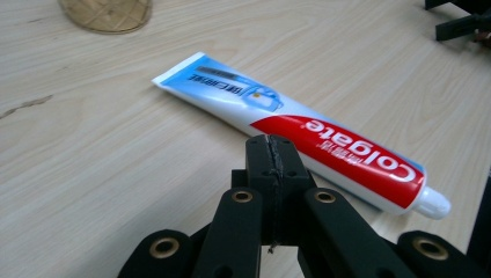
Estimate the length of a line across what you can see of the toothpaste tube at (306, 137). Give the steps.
Physical size: about 20.9 cm
Opposite edges: (172, 69), (448, 211)
Size in the image = sqrt((448 - 172)^2 + (211 - 69)^2) = 310 px
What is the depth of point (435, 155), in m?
0.222
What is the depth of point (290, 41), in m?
0.265
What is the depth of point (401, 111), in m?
0.244
